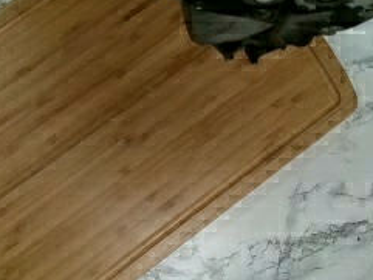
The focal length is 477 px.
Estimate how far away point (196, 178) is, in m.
0.453
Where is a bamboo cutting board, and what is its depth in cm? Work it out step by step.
Pixel: (107, 152)
Endpoints: (15, 0), (195, 232)
Size in the image = sqrt((195 - 15)**2 + (232 - 0)**2) = 294 px
Real size ~ 29.2 cm
Depth = focal length * real size / size in the image = 477 * 29.2 / 294 = 47.4 cm
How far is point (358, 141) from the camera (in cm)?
47.4
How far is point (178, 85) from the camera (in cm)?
46.8
